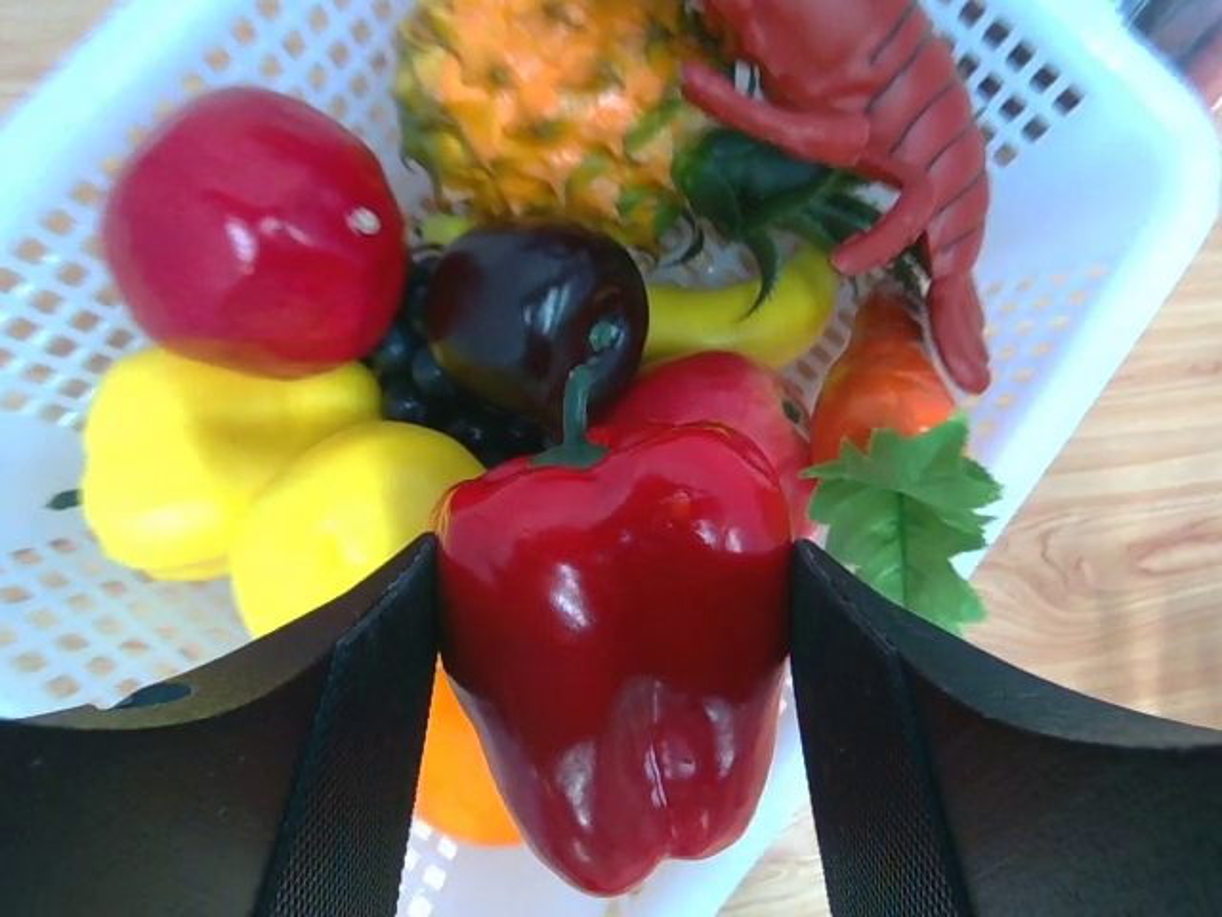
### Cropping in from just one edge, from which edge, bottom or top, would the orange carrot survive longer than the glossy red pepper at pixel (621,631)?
Bottom.

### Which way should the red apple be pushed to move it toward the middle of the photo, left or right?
Right.

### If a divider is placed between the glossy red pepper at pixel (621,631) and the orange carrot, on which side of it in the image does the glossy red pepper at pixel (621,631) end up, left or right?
Left.

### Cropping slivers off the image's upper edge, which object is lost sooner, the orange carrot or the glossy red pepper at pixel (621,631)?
The orange carrot.

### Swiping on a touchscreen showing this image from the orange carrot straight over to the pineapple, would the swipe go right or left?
Left.

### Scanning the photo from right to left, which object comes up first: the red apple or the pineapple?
The pineapple.

